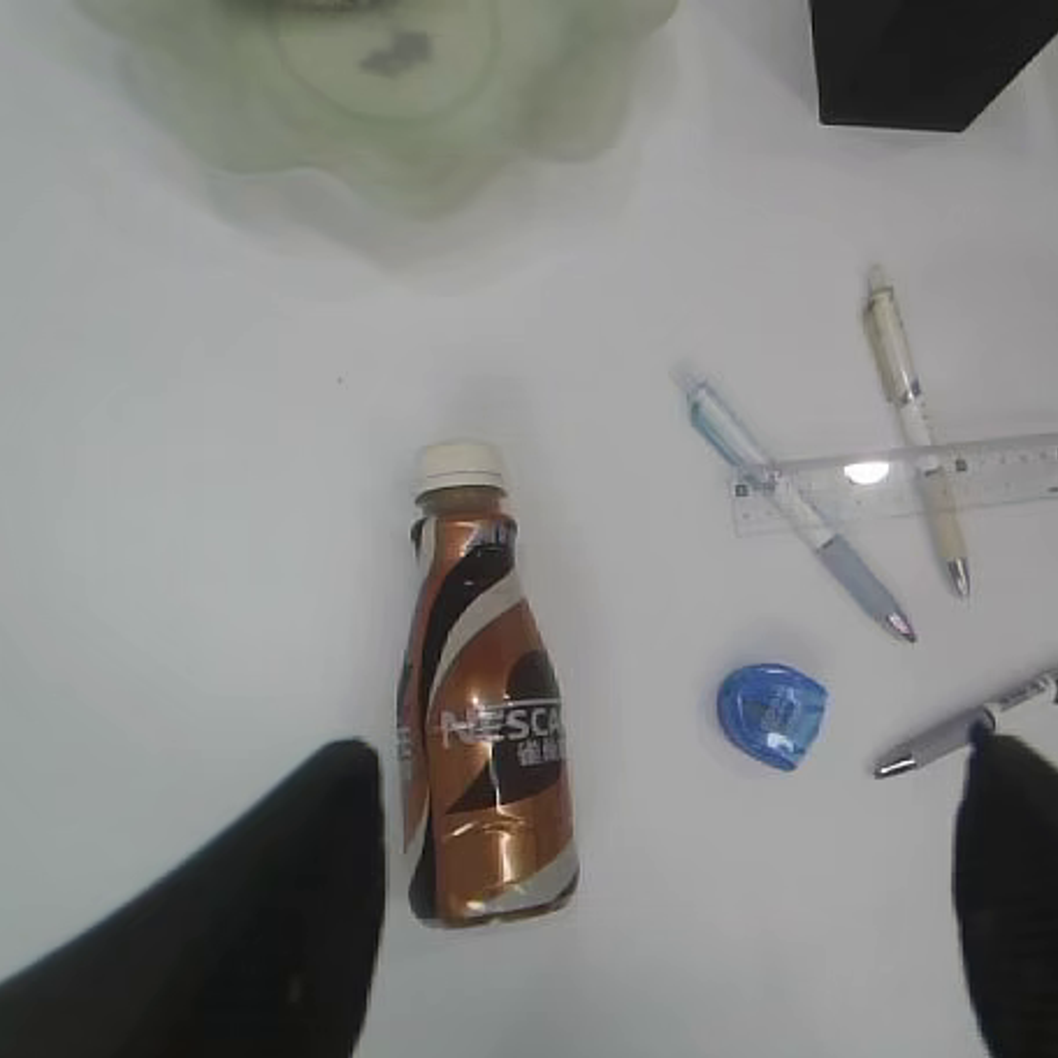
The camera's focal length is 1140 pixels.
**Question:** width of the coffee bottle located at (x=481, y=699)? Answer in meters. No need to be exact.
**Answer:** 0.05 meters or so.

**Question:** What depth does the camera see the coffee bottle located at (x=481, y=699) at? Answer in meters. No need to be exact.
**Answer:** I'd say 0.38 meters.

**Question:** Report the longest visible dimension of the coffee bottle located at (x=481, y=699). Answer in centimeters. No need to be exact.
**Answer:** I make the coffee bottle located at (x=481, y=699) about 16 centimeters.

